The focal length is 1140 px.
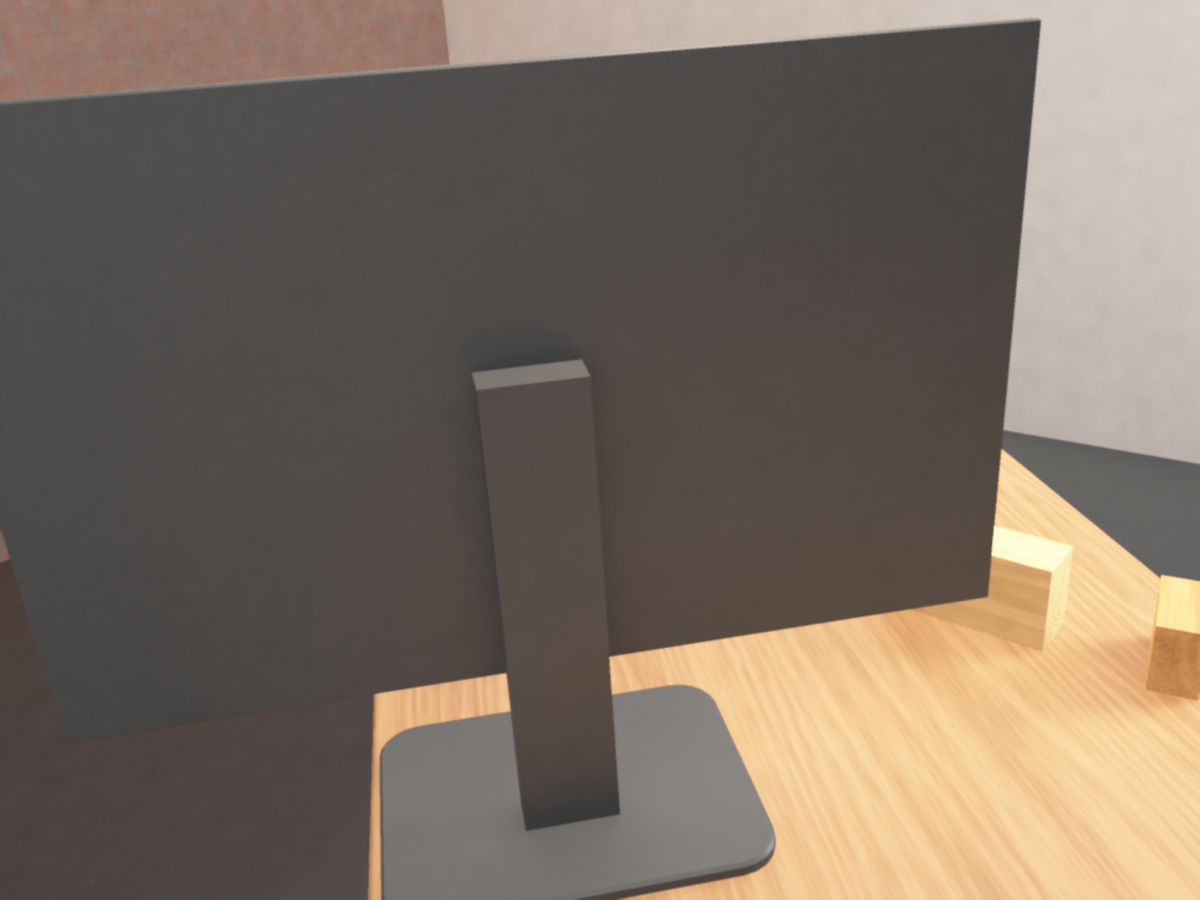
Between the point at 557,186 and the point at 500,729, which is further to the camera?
the point at 500,729

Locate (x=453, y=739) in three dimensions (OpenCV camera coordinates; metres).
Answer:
(-0.094, 0.185, 0.728)

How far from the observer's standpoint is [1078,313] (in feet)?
9.98

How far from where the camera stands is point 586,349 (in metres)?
0.57

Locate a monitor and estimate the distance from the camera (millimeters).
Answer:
[455, 283], 543 millimeters

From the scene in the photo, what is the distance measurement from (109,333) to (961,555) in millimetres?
471

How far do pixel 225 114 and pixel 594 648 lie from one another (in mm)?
319

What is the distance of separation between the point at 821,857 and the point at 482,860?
0.19 meters

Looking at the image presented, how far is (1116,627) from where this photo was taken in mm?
814

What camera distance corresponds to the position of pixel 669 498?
61.1 centimetres

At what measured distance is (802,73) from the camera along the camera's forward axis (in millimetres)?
534

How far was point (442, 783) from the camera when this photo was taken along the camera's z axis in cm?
69.0

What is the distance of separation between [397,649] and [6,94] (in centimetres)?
264.0

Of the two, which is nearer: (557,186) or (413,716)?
(557,186)

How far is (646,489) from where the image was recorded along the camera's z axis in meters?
0.61

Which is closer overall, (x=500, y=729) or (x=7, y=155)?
(x=7, y=155)

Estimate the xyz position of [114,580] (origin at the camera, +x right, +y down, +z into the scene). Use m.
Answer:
(-0.244, 0.066, 0.571)

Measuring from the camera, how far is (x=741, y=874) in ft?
2.03
